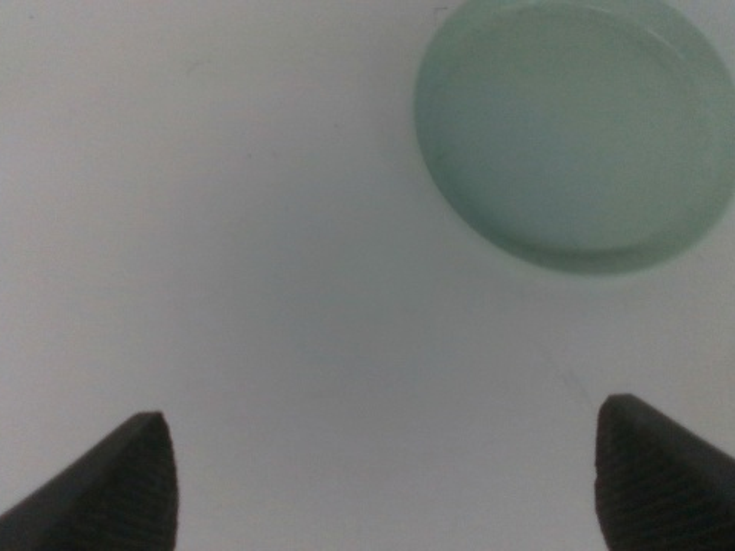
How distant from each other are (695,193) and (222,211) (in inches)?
10.45

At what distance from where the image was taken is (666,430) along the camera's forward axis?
0.099 m

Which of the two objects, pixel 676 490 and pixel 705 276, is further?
pixel 705 276

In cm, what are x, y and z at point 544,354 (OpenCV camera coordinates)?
(9.3, 4.2, 36.5)

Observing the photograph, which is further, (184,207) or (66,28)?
(66,28)

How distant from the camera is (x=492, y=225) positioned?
383 mm

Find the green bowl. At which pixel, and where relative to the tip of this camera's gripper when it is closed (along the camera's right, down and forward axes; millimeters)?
[579, 130], offset (118, -113, 283)

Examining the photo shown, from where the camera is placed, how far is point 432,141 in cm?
39.7

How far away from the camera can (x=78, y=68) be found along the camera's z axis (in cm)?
40.9

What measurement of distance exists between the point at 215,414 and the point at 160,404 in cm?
2.8

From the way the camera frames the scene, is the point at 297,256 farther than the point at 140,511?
Yes

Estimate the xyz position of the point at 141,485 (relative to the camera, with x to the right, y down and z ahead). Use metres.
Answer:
(-0.033, 0.031, 0.101)

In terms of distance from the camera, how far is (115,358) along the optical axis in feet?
1.179

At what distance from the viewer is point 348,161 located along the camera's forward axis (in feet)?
1.297

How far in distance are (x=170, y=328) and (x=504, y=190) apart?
197mm

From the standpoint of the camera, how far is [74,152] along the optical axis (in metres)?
0.393

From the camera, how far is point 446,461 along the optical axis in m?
0.347

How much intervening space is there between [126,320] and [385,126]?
179 millimetres
